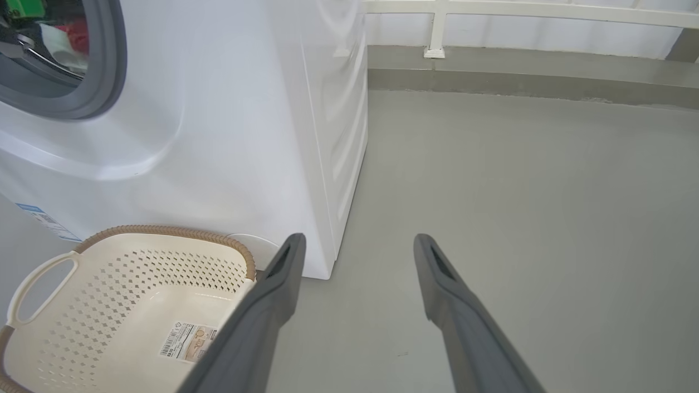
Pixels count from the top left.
How far from the camera would you say the low white rail at column 524, row 14 is?
a. 819 mm b. 2501 mm c. 1188 mm d. 1724 mm
Answer: a
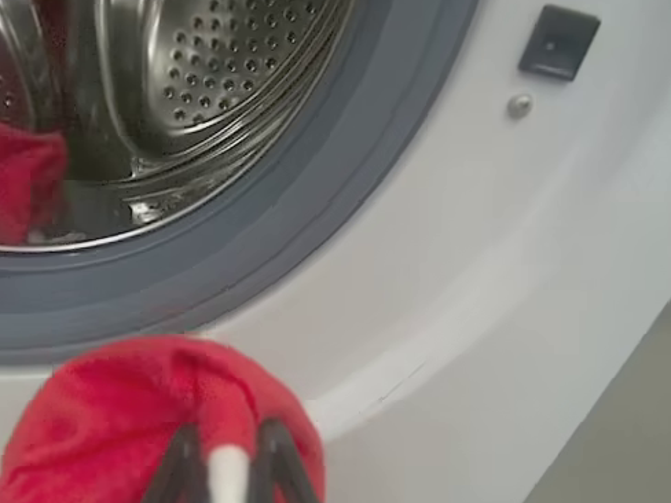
How far from the camera would you say the spot at column 279, row 32 is?
a. 361 mm b. 723 mm c. 255 mm d. 511 mm
Answer: d
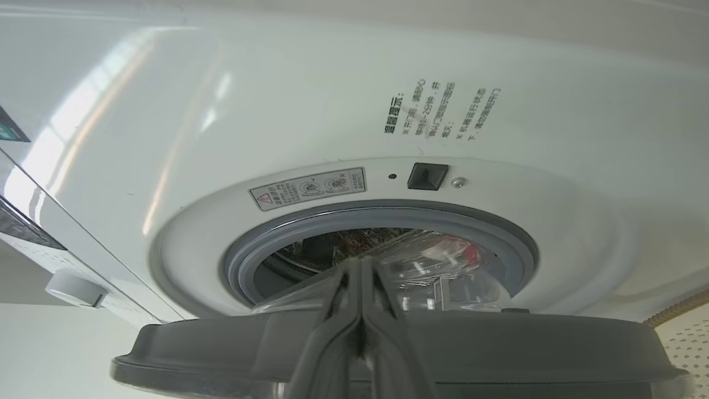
How far from the camera would you say the big white box-shaped washing machine at column 322, row 90 is?
a. 131 mm b. 532 mm c. 65 mm d. 264 mm
Answer: a
